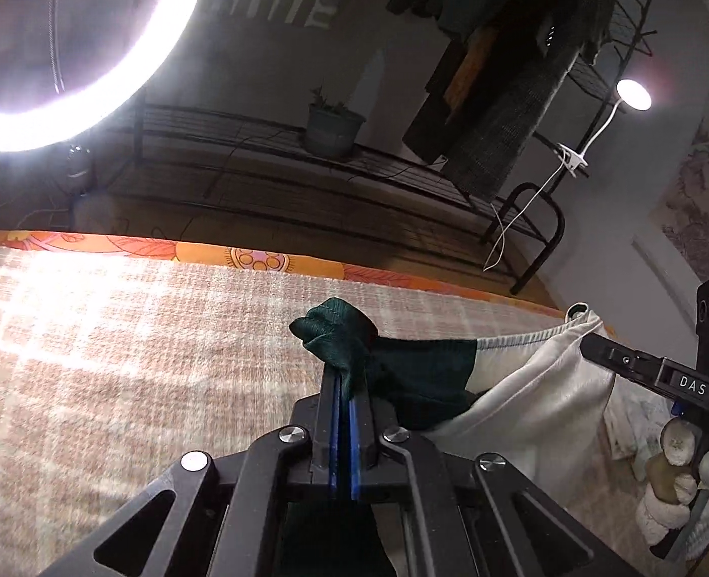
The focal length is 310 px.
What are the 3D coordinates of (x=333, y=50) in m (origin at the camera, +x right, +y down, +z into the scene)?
(-0.062, -0.817, 0.839)

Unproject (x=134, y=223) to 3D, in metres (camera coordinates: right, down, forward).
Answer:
(-0.543, -0.165, 0.619)

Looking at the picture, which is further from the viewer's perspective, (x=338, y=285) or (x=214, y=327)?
(x=338, y=285)

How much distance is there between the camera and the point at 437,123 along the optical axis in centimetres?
73.2

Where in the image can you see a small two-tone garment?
(441, 379)

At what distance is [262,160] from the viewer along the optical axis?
0.995m

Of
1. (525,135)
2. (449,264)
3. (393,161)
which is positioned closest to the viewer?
(525,135)

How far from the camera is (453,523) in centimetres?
4.6

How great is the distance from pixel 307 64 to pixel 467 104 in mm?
593

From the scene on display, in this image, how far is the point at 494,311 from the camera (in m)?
0.336

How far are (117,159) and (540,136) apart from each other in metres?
1.352

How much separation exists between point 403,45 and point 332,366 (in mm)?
1177

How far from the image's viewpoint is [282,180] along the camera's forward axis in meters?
0.985

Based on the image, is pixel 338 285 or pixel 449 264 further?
pixel 449 264

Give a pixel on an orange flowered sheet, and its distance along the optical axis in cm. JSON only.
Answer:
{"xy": [249, 261], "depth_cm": 25.5}

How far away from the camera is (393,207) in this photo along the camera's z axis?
1142 millimetres

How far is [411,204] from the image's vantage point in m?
1.245

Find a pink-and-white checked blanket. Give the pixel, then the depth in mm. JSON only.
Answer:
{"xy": [113, 354], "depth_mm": 152}

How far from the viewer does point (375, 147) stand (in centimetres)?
115.0

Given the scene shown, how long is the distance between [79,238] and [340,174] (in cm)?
99.8

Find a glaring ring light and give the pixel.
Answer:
(38, 61)
